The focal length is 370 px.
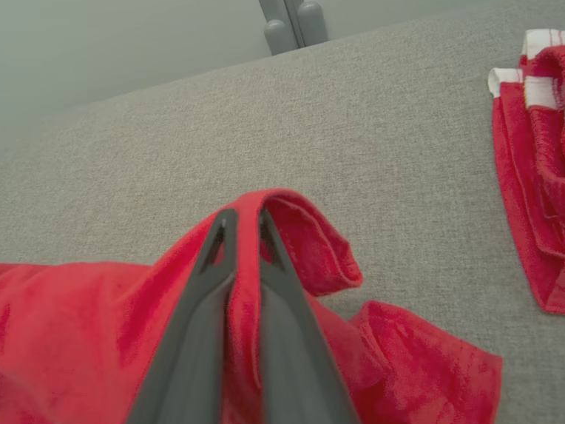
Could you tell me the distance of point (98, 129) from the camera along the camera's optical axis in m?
0.354

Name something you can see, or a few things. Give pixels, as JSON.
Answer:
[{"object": "jersey", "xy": [15, 324]}]

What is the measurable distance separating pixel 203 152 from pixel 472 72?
0.192 meters

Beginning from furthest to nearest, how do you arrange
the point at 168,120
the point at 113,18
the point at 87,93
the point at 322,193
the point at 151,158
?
1. the point at 87,93
2. the point at 113,18
3. the point at 168,120
4. the point at 151,158
5. the point at 322,193

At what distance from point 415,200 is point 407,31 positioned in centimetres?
17.4

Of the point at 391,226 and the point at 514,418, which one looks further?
the point at 391,226

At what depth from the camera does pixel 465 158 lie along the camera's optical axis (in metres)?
0.213

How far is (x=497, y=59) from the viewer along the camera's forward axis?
0.818 feet

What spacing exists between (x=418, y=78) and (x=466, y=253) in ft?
0.437

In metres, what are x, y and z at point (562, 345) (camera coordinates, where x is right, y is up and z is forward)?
(0.110, -0.052, 0.159)

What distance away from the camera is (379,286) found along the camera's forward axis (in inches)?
7.40

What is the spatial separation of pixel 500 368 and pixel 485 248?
0.052 metres

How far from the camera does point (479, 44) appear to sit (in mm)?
265

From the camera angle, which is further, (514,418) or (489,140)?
(489,140)

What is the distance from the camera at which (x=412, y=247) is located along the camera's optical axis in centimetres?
19.4

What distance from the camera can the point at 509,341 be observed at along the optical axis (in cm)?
16.4

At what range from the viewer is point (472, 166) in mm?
209

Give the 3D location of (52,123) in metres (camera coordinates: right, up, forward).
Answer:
(-0.281, 0.108, 0.404)
